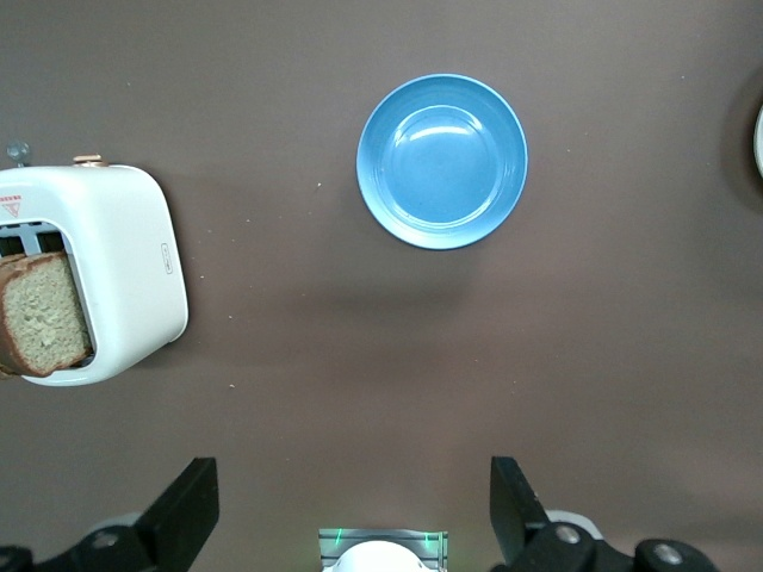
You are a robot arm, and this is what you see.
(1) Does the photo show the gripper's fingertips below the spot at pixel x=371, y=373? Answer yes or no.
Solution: Yes
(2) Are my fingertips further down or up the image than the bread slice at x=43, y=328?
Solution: Down
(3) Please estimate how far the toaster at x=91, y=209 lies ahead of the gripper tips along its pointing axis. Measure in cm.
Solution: 29.5 cm
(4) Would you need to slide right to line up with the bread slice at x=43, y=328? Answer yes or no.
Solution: No
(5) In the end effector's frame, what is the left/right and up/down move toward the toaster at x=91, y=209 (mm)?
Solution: Left: 278 mm and up: 117 mm
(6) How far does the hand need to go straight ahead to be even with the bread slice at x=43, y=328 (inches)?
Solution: 10.4 in
